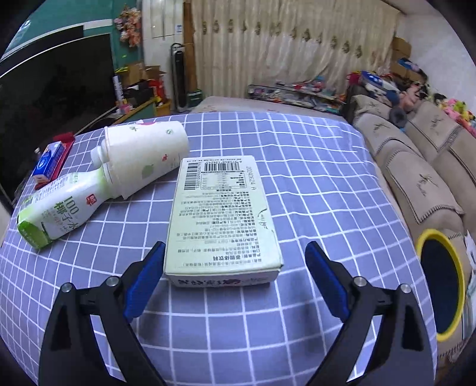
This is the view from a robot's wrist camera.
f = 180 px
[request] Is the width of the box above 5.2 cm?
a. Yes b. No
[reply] a
